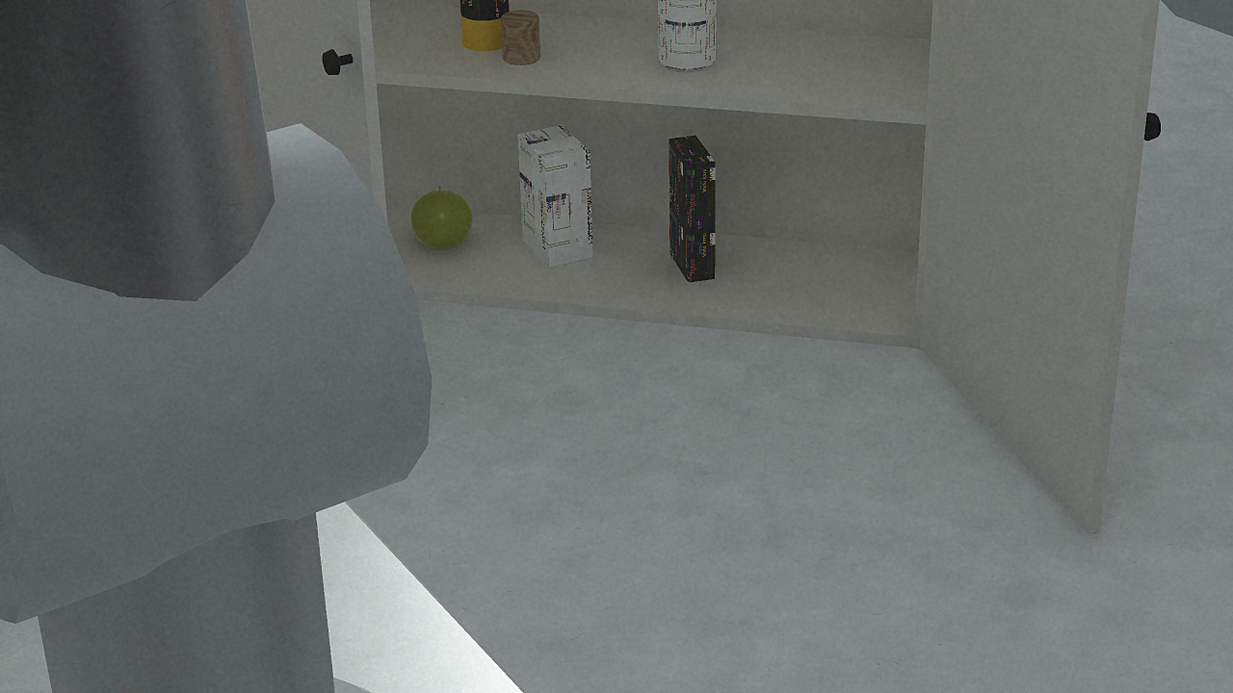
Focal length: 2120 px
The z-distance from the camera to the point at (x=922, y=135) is 2.70 metres.
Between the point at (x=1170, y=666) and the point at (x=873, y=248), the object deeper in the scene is the point at (x=873, y=248).
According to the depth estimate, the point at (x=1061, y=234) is 2.18 metres from the camera.
